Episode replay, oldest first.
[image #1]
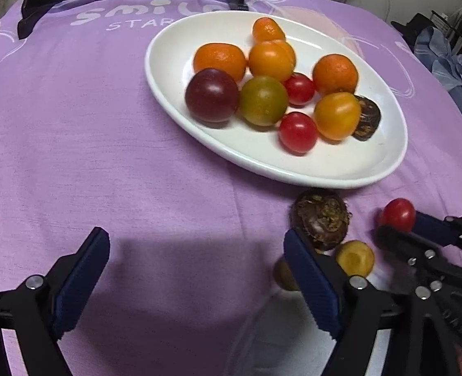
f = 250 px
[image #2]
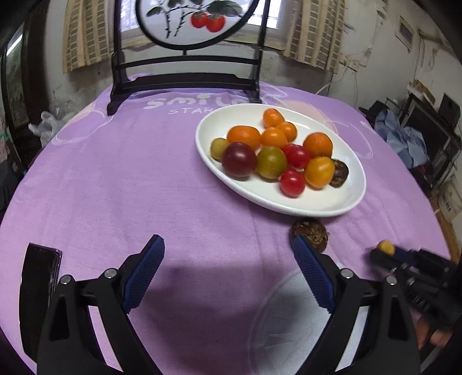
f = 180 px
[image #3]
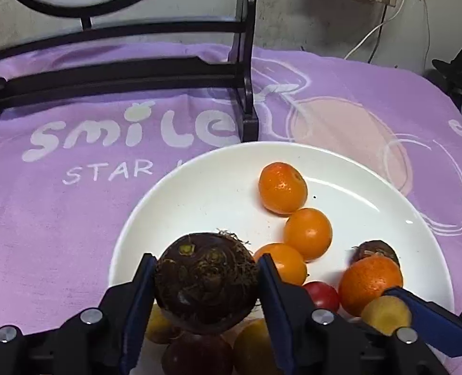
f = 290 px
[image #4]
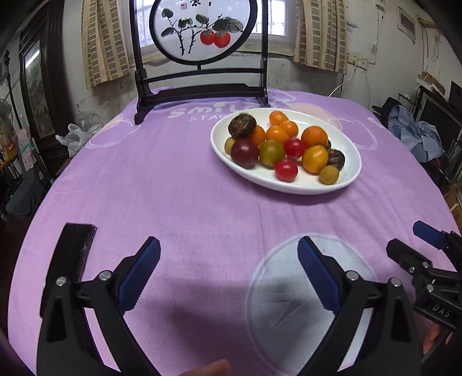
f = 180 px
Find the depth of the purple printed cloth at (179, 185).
23.5cm.
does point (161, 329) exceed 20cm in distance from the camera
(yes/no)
No.
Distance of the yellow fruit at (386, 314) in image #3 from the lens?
11.6cm.
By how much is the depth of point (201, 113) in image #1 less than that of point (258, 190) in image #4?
6.4cm.
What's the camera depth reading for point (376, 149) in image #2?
32.3cm.
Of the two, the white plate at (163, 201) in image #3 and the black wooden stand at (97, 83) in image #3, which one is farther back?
The black wooden stand.
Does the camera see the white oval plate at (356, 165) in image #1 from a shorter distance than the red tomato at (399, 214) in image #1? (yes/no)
No.
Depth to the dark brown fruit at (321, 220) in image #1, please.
14.5cm.
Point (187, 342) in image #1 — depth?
11.6cm.
